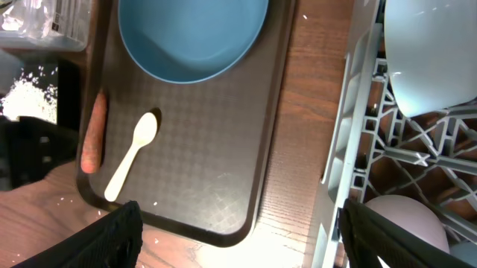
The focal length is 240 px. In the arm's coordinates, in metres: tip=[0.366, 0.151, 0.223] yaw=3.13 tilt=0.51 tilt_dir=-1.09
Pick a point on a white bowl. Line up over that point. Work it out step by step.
White bowl: pixel (431, 51)
Going straight down, the gripper lands at: (282, 163)
Gap right in the picture ~ 0.115 m
Gap up in the picture ~ 0.095 m
Picture right, in the arm's axes = (cos(yaw), sin(yaw)) = (cos(3.13), sin(3.13)) = (-1.000, 0.012)
Picture up, in the arm's axes = (-sin(yaw), cos(yaw)) = (-0.012, -1.000)
Move = gap right * picture right + gap up * picture up = 0.115 * (-1.000, 0.012) + 0.095 * (-0.012, -1.000) = (-0.116, -0.094) m
Goal = tip + move = (0.366, 0.151) + (-0.116, -0.094) = (0.250, 0.057) m
Distance to move = sqrt((-0.116)**2 + (-0.094)**2) = 0.149 m
Lined up to begin with (within 0.02 m)? 0.149 >= 0.02, so no
